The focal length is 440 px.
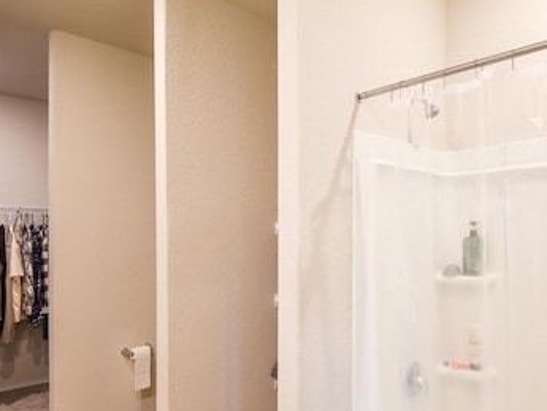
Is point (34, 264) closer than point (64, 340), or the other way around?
point (64, 340)

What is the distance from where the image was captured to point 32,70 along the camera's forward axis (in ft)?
12.9

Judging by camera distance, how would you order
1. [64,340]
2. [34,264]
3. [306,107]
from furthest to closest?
[34,264]
[64,340]
[306,107]

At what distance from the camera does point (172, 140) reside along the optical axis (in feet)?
7.65

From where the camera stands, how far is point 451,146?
1.55m

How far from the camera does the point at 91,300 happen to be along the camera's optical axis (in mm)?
3050

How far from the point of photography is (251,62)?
105 inches

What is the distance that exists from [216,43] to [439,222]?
1625 millimetres

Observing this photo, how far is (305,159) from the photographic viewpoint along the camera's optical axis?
1544mm

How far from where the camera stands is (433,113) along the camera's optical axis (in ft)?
5.28

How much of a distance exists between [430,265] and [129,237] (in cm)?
230

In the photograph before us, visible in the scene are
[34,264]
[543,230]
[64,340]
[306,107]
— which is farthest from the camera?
[34,264]

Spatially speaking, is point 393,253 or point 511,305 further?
point 393,253

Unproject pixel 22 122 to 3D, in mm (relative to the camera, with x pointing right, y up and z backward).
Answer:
(-2352, 768, -4785)

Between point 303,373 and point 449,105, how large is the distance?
3.61ft

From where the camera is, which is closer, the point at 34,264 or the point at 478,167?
the point at 478,167

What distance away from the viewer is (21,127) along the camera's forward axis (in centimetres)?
477

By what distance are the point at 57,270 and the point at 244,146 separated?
1402mm

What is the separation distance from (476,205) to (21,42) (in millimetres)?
3197

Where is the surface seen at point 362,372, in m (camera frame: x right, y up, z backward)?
(0.34, -0.64, -1.61)

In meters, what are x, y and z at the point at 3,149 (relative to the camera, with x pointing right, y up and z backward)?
(-2.46, 0.49, -4.65)

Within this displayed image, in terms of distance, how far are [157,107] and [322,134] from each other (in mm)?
1116

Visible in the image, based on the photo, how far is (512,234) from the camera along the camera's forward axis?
1354mm
